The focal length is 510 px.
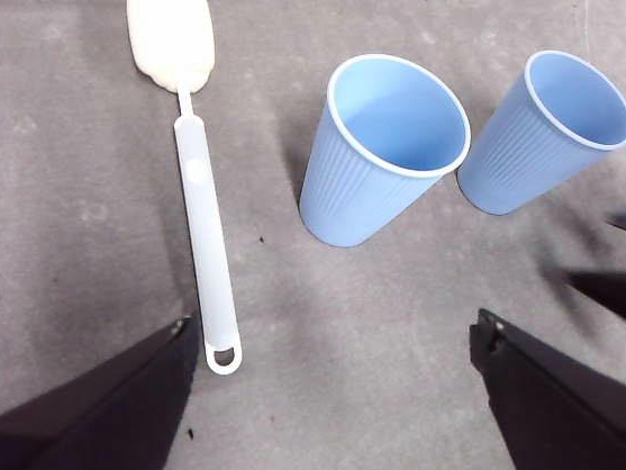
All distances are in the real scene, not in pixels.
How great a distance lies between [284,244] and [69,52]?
0.655ft

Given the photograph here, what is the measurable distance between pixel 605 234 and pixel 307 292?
277 mm

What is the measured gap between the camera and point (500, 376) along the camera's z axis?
0.114 metres

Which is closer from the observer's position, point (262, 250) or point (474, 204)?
point (262, 250)

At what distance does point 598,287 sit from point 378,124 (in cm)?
18.3

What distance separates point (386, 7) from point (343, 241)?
0.917 ft

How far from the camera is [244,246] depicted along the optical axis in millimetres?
326

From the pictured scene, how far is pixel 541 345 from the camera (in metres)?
0.108

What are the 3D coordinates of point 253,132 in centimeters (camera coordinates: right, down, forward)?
(-4.3, -7.5, 37.2)

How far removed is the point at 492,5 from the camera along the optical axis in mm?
549

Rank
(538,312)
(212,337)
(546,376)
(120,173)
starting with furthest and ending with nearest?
(538,312) > (120,173) > (212,337) > (546,376)

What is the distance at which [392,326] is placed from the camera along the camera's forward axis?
1.079 ft

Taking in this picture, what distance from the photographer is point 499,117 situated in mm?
351

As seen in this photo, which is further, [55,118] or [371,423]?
[55,118]

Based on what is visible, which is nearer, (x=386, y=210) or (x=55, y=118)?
(x=386, y=210)

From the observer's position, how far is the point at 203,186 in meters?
0.314

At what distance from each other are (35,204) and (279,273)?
0.145m

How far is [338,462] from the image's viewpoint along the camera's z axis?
0.922 feet

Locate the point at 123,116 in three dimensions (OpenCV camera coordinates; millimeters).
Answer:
(-126, -79, 346)

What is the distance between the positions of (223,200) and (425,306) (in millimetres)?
153

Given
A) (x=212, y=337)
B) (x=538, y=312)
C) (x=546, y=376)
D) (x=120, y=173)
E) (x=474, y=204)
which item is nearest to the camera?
(x=546, y=376)

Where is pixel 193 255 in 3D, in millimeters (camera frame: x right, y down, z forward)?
(-70, 12, 307)

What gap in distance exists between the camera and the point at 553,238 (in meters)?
0.408
